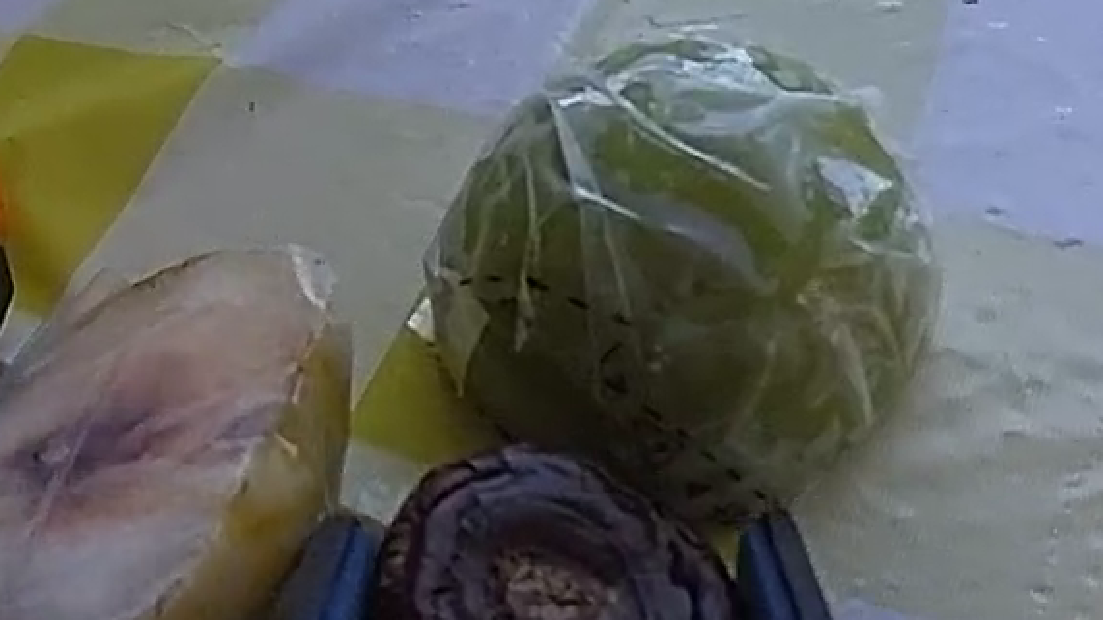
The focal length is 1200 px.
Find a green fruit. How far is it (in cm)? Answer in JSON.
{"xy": [682, 275], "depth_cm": 12.3}
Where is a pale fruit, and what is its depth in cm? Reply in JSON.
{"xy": [124, 510], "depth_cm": 11.6}
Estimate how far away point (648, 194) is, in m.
0.125
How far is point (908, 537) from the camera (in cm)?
13.0
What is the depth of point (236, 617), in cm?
11.2
